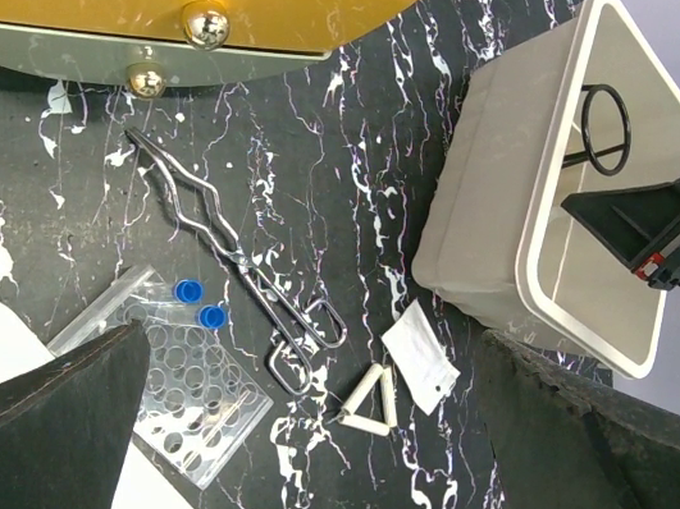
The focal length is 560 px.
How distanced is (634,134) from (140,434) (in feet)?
1.869

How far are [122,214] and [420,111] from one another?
1.006ft

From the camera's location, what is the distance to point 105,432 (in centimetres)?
11.9

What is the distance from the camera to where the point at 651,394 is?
29.60 inches

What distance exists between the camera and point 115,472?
0.412 ft

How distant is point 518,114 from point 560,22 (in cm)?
30.2

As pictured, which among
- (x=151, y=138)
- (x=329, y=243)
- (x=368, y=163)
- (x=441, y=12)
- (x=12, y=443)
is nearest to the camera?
(x=12, y=443)

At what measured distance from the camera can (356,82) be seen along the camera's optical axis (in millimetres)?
492

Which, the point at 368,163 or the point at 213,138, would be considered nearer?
the point at 213,138

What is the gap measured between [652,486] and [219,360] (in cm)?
33.0

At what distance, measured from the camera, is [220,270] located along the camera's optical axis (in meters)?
0.404

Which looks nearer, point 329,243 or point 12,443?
point 12,443

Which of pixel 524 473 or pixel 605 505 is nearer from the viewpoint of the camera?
pixel 605 505

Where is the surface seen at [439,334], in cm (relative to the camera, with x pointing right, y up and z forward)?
(9.8, -7.9, 54.8)

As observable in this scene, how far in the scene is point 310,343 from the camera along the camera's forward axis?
0.451m

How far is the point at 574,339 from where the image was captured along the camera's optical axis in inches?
17.24

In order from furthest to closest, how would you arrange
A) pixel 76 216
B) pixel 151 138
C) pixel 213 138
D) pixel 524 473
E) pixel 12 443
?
1. pixel 213 138
2. pixel 151 138
3. pixel 76 216
4. pixel 524 473
5. pixel 12 443

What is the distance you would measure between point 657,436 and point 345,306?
0.400 metres

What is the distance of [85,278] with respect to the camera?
0.345 metres

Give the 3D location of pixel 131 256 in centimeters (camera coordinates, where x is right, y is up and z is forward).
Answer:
(-13.9, -0.1, 36.3)

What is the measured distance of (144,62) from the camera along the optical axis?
30.5 centimetres

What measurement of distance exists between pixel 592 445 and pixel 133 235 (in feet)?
1.091

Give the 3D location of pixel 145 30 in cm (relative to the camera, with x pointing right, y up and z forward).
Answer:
(-9.4, 10.9, 26.6)
